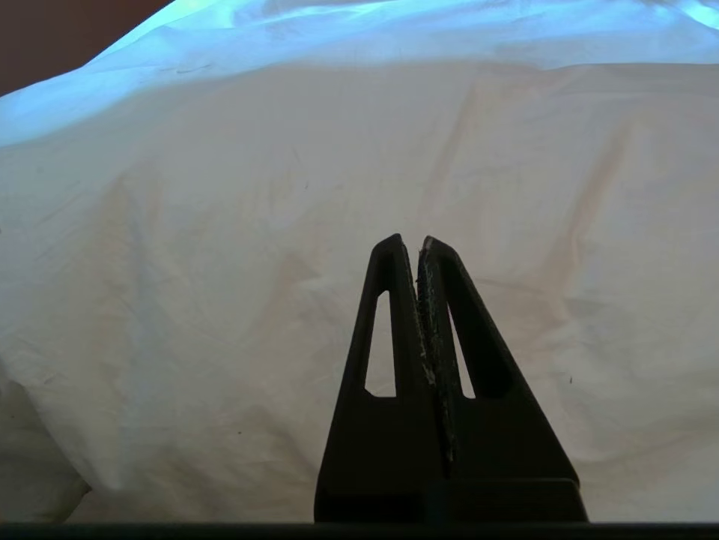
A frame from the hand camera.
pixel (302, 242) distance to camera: 0.306 m
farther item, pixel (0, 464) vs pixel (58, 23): Pixel (58, 23)
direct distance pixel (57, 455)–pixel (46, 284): 0.174 m
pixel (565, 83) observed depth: 0.393 m
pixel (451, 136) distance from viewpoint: 0.350 m
